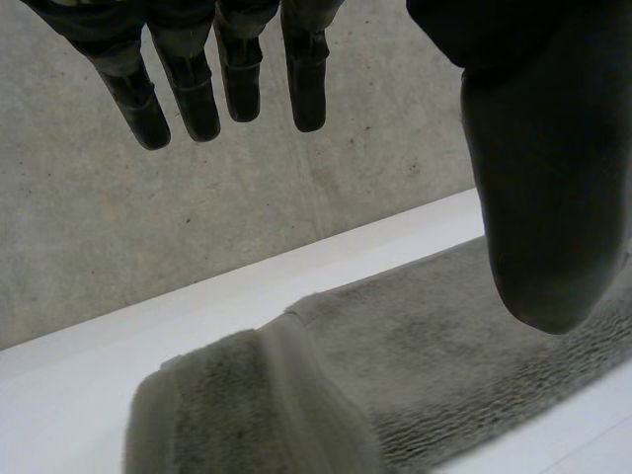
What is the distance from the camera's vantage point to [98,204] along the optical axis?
1.872 feet

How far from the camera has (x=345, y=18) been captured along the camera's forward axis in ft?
2.161

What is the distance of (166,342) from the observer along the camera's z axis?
39.6cm

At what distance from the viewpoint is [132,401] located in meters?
0.291

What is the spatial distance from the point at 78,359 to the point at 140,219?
0.240m

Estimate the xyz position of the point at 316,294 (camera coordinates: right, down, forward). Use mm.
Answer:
(-1, 59, 419)

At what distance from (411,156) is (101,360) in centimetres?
59.6

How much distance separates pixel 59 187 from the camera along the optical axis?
0.552m

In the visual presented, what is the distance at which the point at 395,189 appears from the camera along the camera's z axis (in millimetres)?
732

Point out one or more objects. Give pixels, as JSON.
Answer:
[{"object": "cloth", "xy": [395, 366]}]

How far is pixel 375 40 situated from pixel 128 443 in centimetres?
68.9

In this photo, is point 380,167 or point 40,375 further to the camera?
point 380,167

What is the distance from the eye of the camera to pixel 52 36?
0.528 m

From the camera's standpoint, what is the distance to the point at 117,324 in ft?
1.687

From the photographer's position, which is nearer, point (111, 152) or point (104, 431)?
point (104, 431)

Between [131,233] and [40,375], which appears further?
[131,233]

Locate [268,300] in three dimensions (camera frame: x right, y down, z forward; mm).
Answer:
(-56, 70, 446)

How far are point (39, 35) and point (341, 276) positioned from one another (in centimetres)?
52.2
